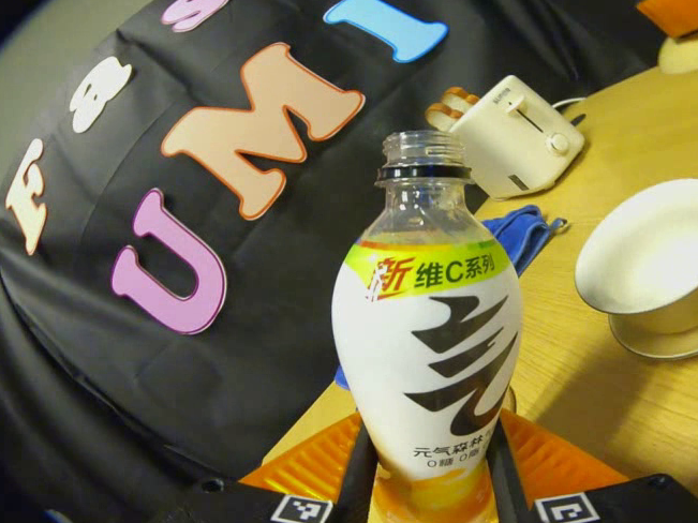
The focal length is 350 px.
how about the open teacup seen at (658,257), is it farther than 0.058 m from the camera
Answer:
yep
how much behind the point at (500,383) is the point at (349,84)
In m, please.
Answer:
Roughly 0.58 m farther from the camera.
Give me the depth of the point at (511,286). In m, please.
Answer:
Close to 0.08 m.
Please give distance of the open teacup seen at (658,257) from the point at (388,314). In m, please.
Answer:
About 0.16 m.
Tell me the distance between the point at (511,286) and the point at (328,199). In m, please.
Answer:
approx 0.63 m
